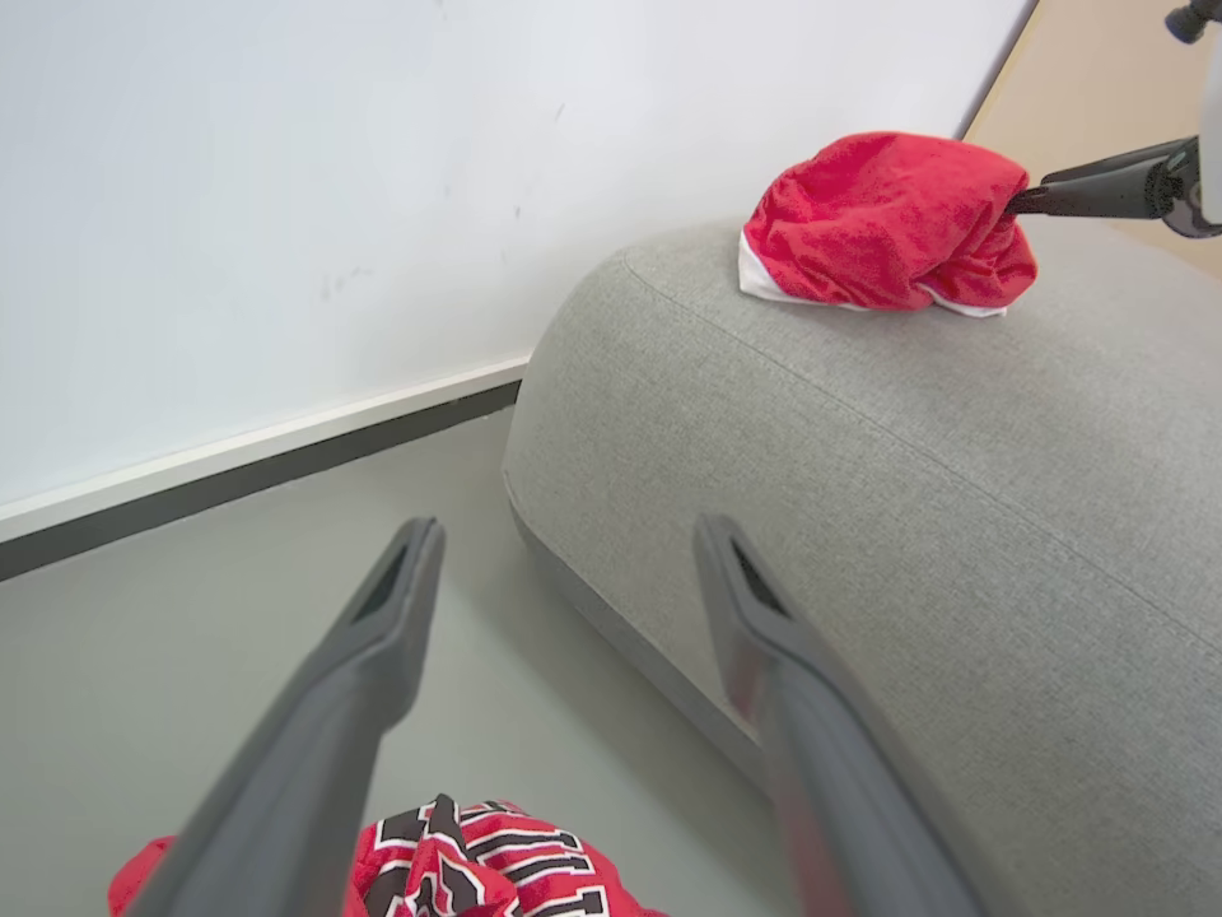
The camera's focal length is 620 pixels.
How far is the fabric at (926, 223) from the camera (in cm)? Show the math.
Physical span: about 15.3 cm
Edge pixels: (754, 212), (1020, 230)
Span in pixels = sqrt((1020 - 754)^2 + (230 - 212)^2) = 267 px
Distance from the camera = focal length * physical span / span in pixels = 620 * 15.3 / 267 = 35.5 cm
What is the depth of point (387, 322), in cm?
60.7
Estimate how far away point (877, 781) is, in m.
0.06
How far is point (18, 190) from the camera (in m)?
0.35
